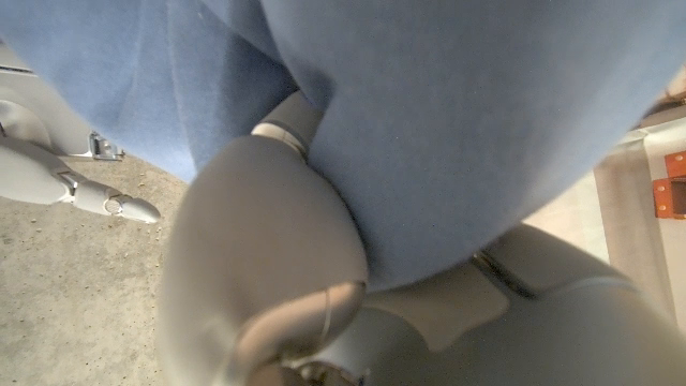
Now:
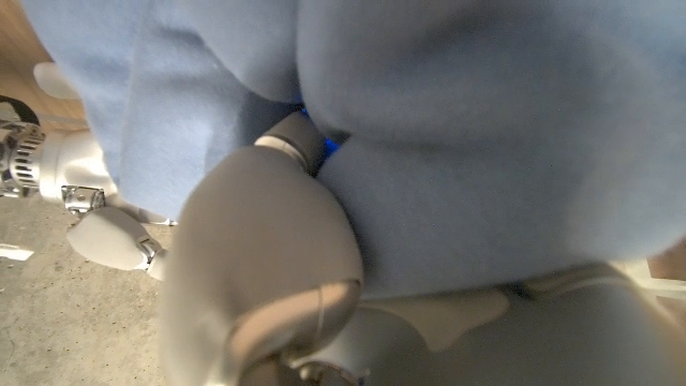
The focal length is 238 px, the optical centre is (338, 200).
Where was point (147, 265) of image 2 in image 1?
[72, 197]
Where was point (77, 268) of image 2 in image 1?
[30, 239]
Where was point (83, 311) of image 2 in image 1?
[49, 280]
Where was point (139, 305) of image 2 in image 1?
[110, 267]
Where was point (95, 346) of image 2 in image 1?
[72, 311]
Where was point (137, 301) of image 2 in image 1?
[107, 264]
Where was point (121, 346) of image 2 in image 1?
[100, 308]
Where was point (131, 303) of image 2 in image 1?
[100, 267]
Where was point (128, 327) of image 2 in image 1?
[103, 289]
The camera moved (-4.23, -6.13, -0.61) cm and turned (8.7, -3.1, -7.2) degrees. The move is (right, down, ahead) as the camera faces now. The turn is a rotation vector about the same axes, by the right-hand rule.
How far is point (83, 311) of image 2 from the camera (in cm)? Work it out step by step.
In image 1: (49, 280)
Lens distortion: small, but non-square pixels can throw off triangulation
Depth ~ 48.3 cm
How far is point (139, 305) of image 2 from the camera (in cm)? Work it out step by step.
In image 1: (110, 267)
Lens distortion: small, but non-square pixels can throw off triangulation
Depth ~ 52.2 cm
